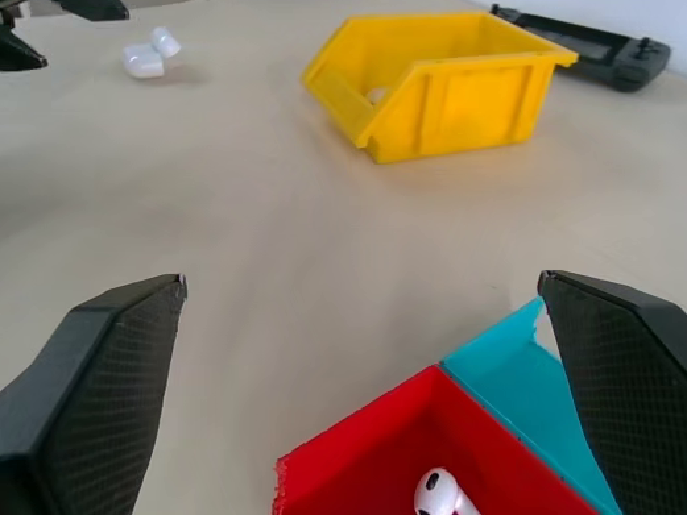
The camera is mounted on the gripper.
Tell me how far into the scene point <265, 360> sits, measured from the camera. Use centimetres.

about 24.7 centimetres

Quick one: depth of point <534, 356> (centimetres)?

about 25.8 centimetres

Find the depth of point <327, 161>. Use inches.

about 15.9 inches

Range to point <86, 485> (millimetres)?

about 62 millimetres

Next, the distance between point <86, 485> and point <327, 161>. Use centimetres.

about 35.6 centimetres

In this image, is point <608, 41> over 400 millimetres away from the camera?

yes

